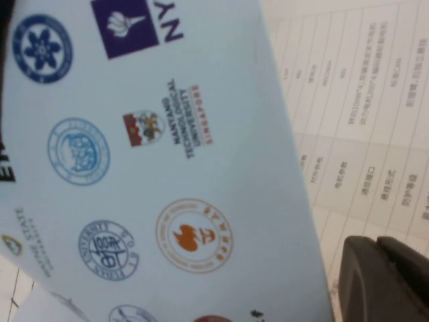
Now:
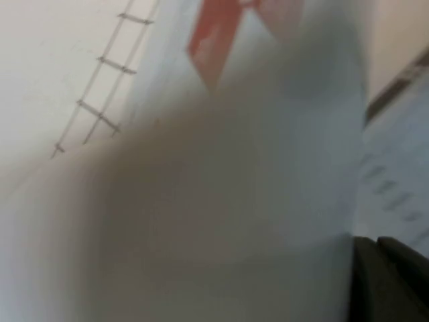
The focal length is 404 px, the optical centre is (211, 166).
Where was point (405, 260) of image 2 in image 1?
on the gripper
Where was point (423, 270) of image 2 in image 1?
on the gripper
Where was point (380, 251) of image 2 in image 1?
on the gripper
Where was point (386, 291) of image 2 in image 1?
on the gripper
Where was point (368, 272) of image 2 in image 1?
on the gripper
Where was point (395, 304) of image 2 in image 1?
on the gripper
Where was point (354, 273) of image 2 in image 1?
on the gripper
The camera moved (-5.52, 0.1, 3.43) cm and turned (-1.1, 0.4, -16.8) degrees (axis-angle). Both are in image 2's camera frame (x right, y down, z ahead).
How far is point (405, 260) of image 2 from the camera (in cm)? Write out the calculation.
Match in image 1: it moves with the camera, so can't triangulate
Depth ≈ 9.5 cm
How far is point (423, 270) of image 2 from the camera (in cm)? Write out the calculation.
Match in image 1: it moves with the camera, so can't triangulate
Depth ≈ 9.0 cm
